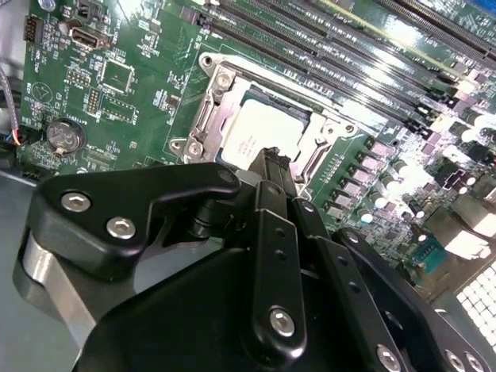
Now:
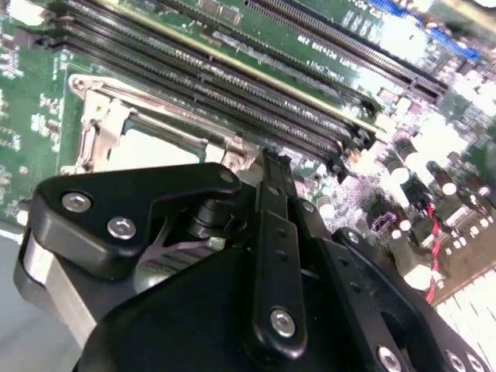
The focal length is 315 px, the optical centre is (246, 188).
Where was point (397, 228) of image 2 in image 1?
[464, 185]
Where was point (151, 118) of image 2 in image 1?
[268, 89]
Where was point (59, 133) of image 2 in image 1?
[177, 108]
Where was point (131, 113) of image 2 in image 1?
[252, 85]
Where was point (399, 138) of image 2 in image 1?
[466, 105]
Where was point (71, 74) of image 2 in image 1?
[203, 52]
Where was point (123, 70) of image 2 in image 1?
[251, 47]
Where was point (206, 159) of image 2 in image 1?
[309, 126]
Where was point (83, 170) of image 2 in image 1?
[194, 141]
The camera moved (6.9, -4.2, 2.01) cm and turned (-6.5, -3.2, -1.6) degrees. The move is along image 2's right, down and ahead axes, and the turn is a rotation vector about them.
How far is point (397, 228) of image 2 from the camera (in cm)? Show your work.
In image 1: (464, 185)
Lens distortion: small
Corrected for the turn = (464, 185) rotated by (6.5, 3.2, 1.6) degrees = (493, 155)
Parallax in x = 493 - 397 = 96 px
Pixels from centre = 493 - 246 = 247 px
Depth = (focal length * move right - pixels from centre * move ahead) / parallax = (315 * 6.9 - 247 * 2.01) / 96 = (2173.5 - 496.47) / 96 = 1677.03 / 96 = 17.5 cm
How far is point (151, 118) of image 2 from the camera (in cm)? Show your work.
In image 1: (268, 89)
Lens distortion: small
Corrected for the turn = (268, 89) rotated by (6.5, 3.2, 1.6) degrees = (291, 48)
Parallax in x = 291 - 151 = 140 px
Pixels from centre = 291 - 246 = 45 px
Depth = (focal length * move right - pixels from centre * move ahead) / parallax = (315 * 6.9 - 45 * 2.01) / 140 = (2173.5 - 90.45) / 140 = 2083.05 / 140 = 14.9 cm
